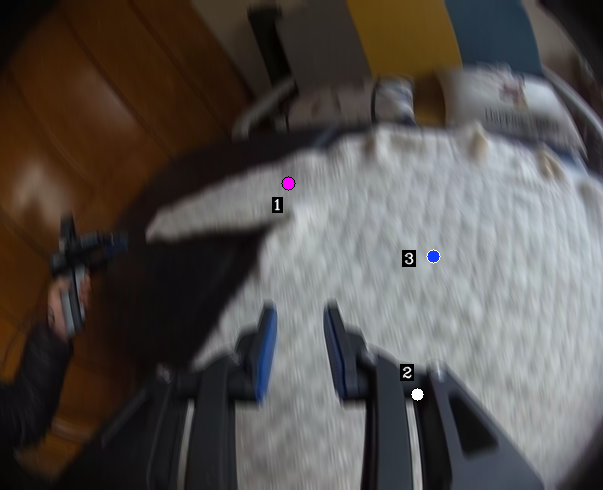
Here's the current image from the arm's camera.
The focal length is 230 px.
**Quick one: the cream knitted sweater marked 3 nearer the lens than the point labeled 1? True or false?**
true

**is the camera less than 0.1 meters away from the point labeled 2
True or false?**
true

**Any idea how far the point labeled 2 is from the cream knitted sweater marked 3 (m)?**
0.124 meters

